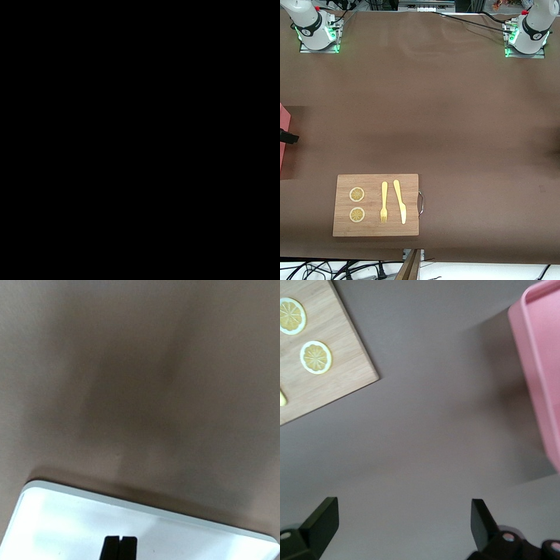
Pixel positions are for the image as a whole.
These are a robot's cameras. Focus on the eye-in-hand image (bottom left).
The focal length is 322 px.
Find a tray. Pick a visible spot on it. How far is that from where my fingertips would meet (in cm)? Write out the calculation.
Where the fingertips would meet: at (120, 554), depth ~ 16.4 cm
Tray: at (71, 522), depth ~ 24.1 cm
Ahead = object depth - fingertip depth = 24.1 - 16.4 = 7.7 cm
Right of the fingertips ~ -4.1 cm
Down from the fingertips ~ 0.4 cm
Distance = sqrt(ahead**2 + right**2 + down**2) = sqrt(7.7**2 + (-4.1)**2 + 0.4**2) = 8.7 cm
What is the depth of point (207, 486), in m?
0.256
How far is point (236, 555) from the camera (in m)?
0.297
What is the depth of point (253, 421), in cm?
23.5
